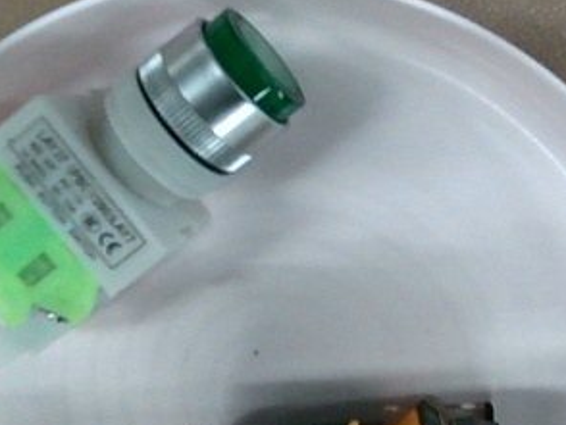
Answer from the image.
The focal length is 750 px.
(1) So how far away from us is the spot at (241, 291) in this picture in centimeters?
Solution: about 17.1 cm
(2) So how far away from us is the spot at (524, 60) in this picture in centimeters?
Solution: about 13.0 cm
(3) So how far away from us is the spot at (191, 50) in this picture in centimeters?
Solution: about 13.6 cm
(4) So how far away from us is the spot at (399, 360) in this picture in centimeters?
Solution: about 16.8 cm
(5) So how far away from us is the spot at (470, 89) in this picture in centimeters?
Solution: about 14.5 cm
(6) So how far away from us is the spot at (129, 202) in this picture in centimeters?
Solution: about 14.1 cm
